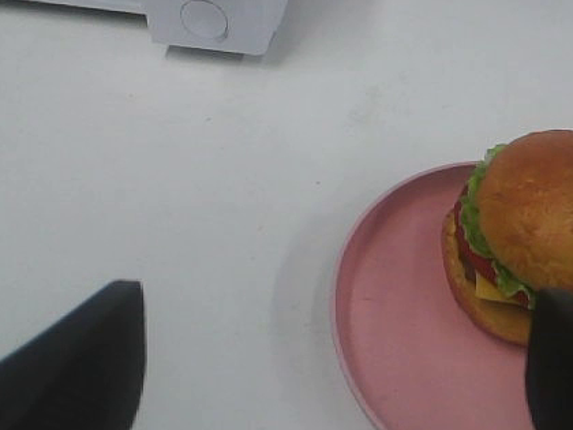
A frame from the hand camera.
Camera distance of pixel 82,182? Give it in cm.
Roughly 47.0 centimeters from the viewpoint.

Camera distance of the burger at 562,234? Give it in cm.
Roughly 30.4 centimeters from the viewpoint.

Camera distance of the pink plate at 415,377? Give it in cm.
Roughly 36.7 centimeters from the viewpoint.

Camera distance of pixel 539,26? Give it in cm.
Roughly 56.4 centimeters from the viewpoint.

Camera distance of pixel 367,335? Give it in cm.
Roughly 38.2 centimeters from the viewpoint.

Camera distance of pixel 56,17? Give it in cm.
Roughly 58.4 centimeters from the viewpoint.

